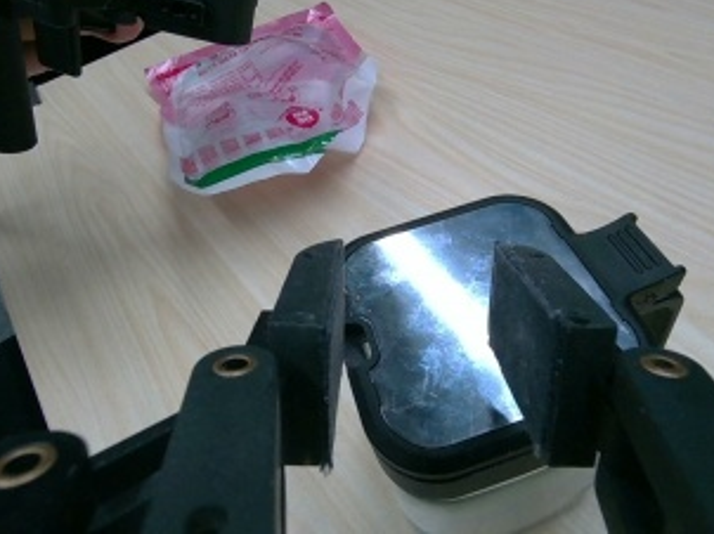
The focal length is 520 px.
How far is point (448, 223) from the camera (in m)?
0.162
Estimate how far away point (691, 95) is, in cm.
31.8
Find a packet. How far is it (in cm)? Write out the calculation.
Position in the image: (263, 102)
Edges: (166, 143), (374, 64)
Span in the image = sqrt((374 - 166)^2 + (143 - 64)^2) = 222 px
Physical span: about 14.3 cm
Depth = focal length * physical span / span in the image = 520 * 14.3 / 222 = 33.5 cm
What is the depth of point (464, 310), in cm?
14.1
